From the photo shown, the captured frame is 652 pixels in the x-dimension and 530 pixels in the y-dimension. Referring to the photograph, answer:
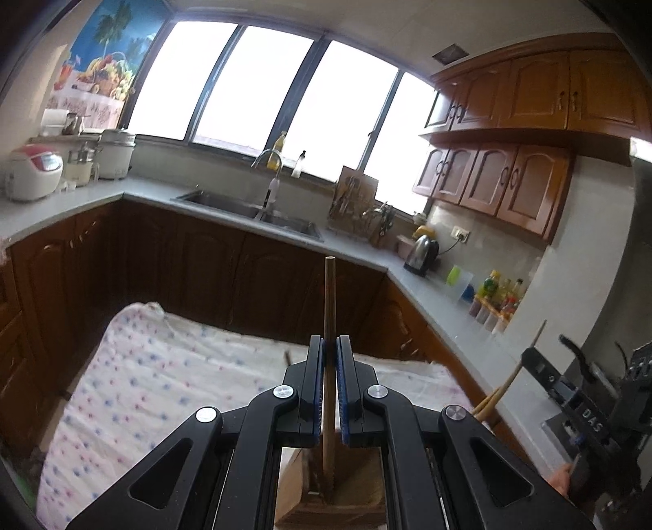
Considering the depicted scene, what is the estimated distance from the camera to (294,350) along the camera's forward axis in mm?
482

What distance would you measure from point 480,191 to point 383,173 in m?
0.89

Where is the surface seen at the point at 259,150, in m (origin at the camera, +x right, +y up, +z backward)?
(-0.499, 0.913, -1.573)

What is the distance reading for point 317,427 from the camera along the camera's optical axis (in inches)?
2.61

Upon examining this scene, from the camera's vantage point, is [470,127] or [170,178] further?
[170,178]

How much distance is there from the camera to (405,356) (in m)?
0.94

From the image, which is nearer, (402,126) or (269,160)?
(269,160)

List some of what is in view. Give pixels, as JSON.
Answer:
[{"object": "wooden holder", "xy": [338, 489]}]

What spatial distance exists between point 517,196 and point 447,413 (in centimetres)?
118.4

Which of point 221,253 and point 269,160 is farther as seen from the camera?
point 269,160

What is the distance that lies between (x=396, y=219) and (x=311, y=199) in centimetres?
63.0

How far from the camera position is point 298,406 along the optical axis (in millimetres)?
74

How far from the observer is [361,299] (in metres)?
1.32

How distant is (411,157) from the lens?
1766 mm

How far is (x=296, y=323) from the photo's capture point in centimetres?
132.7

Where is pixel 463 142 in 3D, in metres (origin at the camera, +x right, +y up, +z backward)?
(0.825, 0.840, -1.224)

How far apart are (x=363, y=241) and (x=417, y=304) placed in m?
0.76

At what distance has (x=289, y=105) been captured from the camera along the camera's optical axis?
57.53 inches
